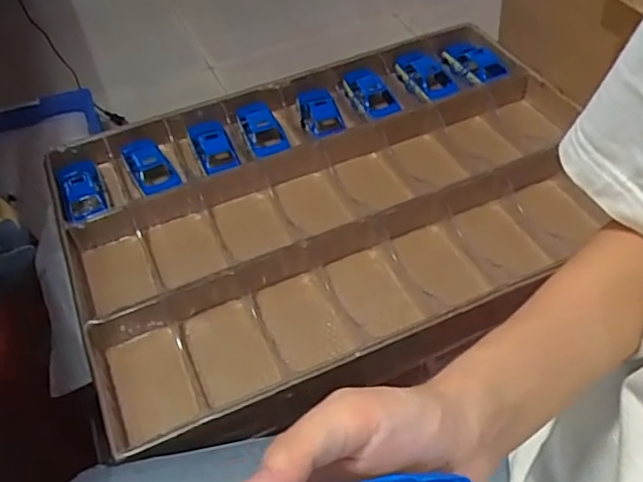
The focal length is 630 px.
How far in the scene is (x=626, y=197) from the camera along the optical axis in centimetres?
33.3

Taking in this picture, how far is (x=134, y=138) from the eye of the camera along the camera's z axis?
84.0cm

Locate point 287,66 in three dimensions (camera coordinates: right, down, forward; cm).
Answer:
(-10.8, -55.2, 199.3)

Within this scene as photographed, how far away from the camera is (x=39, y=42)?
1.588m

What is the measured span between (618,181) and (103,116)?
1.479 meters

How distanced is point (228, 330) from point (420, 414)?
1.510ft

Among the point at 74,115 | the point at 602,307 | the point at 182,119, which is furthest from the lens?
the point at 74,115

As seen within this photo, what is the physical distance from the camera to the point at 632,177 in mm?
326

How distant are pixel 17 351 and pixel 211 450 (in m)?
0.325

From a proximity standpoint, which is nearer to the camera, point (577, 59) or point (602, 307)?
point (602, 307)

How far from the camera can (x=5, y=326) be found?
69.6 cm

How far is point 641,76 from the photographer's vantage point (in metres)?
0.297

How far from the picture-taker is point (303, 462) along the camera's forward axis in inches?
7.79

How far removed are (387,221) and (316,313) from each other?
0.438ft

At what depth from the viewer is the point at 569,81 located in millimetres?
826

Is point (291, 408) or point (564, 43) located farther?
point (564, 43)

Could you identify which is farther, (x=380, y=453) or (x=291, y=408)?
(x=291, y=408)

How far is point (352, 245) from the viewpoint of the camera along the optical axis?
28.12 inches

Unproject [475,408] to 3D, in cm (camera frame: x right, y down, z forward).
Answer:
(6.0, 6.5, 24.6)

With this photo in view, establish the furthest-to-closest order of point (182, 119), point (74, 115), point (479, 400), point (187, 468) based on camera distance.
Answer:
point (74, 115)
point (182, 119)
point (187, 468)
point (479, 400)

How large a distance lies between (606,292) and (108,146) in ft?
2.226

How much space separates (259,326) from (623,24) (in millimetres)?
522

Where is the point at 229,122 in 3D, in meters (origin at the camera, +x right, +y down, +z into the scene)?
(-0.123, -0.159, 0.849)
